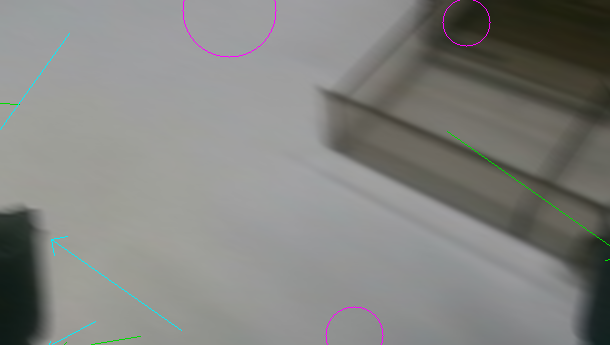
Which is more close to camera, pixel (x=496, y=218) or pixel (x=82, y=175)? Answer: It looks like pixel (x=496, y=218) is nearer.
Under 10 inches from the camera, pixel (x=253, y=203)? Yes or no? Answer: yes
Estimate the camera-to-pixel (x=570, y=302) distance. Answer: I'd say 6.8 inches.
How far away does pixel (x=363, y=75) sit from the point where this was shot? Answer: It's roughly 8.5 inches from the lens.
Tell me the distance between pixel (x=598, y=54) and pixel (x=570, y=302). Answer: I get 4.8 inches.
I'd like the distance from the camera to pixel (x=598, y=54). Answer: About 9.7 inches.
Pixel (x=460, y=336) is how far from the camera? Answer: Depth: 6.6 inches.
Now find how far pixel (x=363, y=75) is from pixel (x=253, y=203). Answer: Roughly 2.5 inches.
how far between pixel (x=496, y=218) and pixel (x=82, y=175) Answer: Looks like 6.4 inches.
